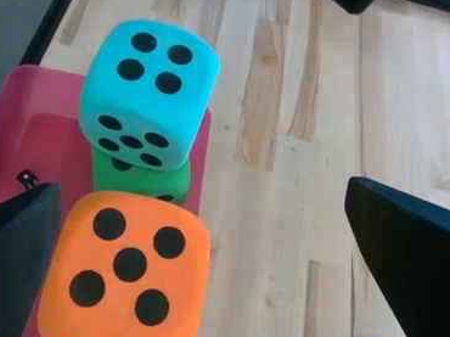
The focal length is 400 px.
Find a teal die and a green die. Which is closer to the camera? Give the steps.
Teal die: pixel (155, 69), depth ≈ 25.5 cm
Green die: pixel (122, 178), depth ≈ 30.6 cm
Compare the depths: 25.5 < 30.6
Closer to the camera: teal die
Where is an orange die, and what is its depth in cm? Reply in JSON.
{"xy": [122, 301], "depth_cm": 19.0}
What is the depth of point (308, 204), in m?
0.40
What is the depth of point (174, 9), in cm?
50.3
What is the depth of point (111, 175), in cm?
30.7
